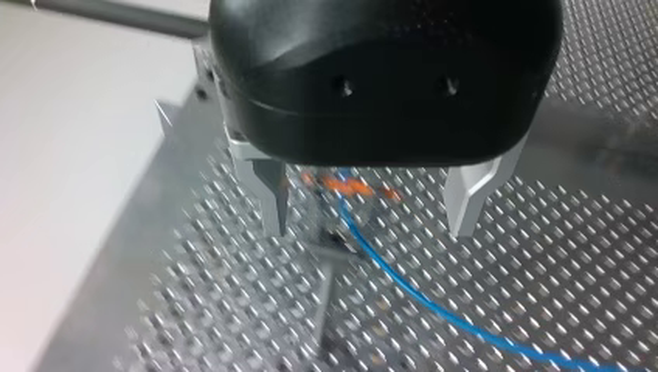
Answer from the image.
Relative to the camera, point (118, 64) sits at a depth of 53.4 cm.
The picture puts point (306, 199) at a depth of 39.8 cm.
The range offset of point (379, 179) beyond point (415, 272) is 5.6 cm.
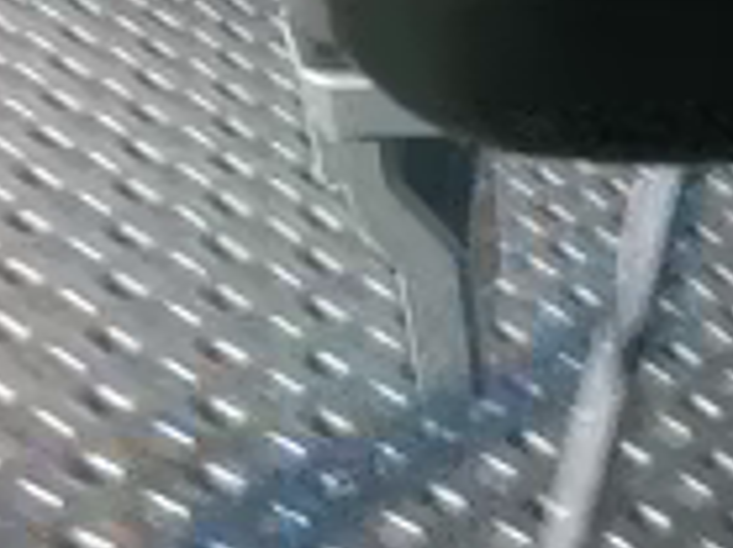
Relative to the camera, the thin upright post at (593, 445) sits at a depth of 22.5 cm.
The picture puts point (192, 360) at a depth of 32.1 cm.
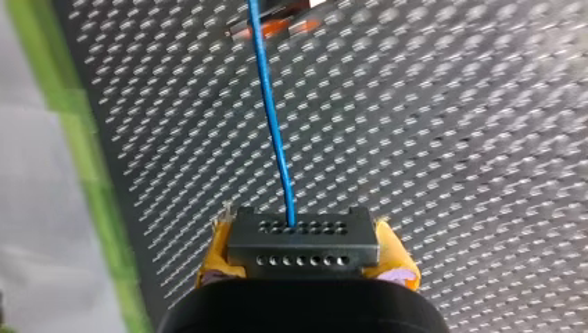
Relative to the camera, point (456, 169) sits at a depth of 35.2 cm.
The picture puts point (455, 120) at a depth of 33.0 cm.
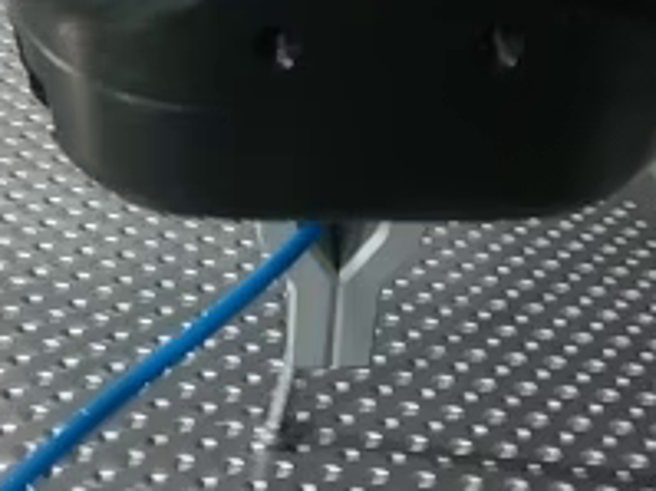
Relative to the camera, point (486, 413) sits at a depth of 45.2 cm.
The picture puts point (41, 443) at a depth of 38.0 cm.
